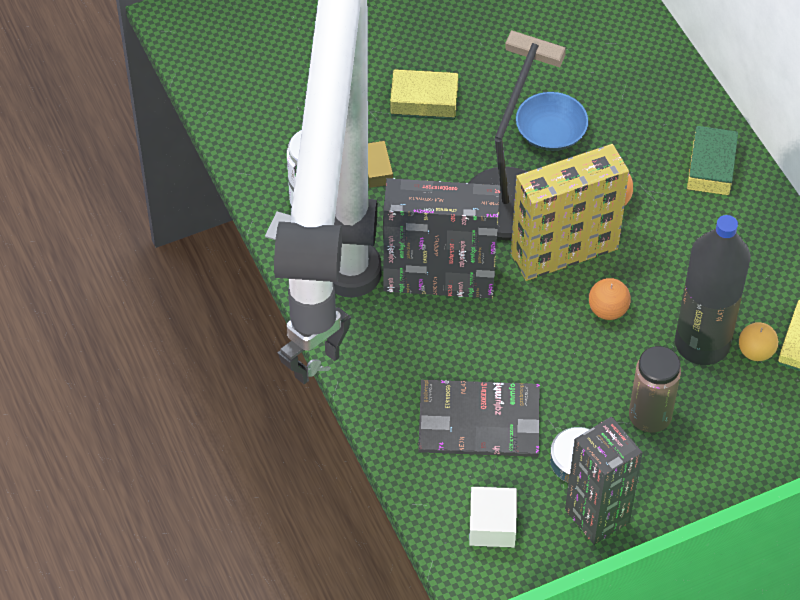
the book at (479, 418) distance from viewpoint (meters): 3.39
depth at the bottle at (712, 294) (meters): 3.31
the box at (603, 480) range from camera (meters): 3.13
point (279, 523) behind point (289, 358) (depth) (meters): 1.18
point (63, 421) depth (meters): 4.24
distance camera to point (427, 449) (meters): 3.36
estimated depth of point (755, 79) (meters): 3.65
